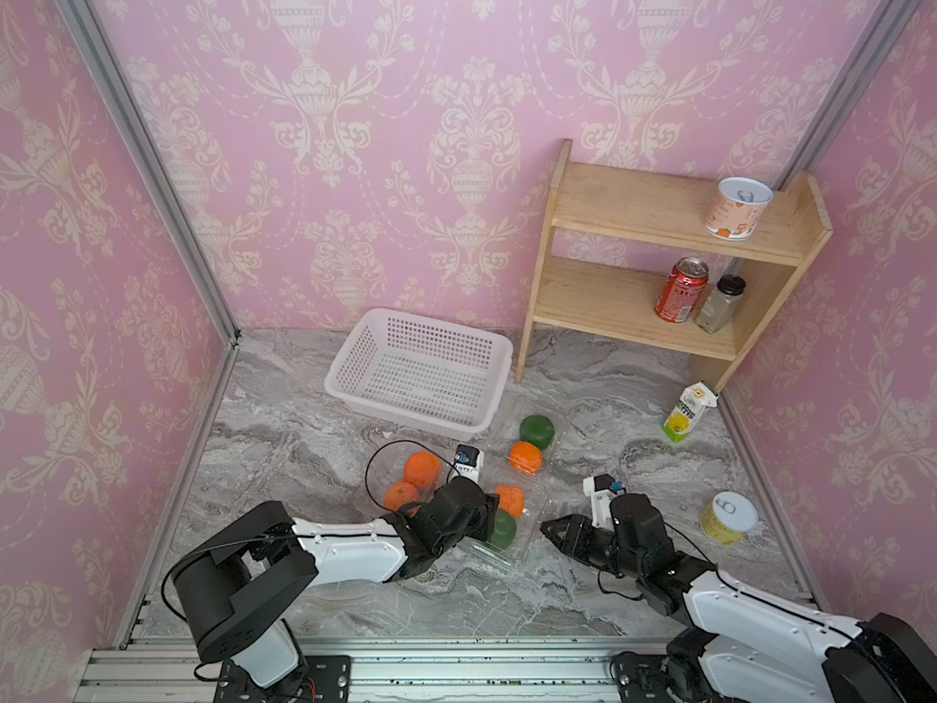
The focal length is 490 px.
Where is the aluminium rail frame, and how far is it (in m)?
(519, 694), 0.748 m
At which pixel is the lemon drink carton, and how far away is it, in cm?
(699, 397), 93.5 cm
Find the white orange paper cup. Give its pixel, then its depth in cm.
(733, 215), 72.6 cm
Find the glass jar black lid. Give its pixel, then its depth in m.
(714, 316), 0.901 m
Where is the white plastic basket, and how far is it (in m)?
(406, 367), 1.147 m
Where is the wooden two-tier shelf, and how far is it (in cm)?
(771, 229), 77.6 cm
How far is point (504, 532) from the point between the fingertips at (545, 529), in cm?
7.8
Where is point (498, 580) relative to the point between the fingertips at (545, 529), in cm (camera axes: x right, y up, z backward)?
-8.4, -8.3, 1.6
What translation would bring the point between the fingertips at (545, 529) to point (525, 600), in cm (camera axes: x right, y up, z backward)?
-4.1, -11.0, 3.7
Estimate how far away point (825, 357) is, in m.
0.88
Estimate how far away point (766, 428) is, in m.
1.04
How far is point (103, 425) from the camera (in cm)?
81.4
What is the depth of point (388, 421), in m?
1.06
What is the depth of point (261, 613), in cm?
44.9
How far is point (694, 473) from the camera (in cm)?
98.4
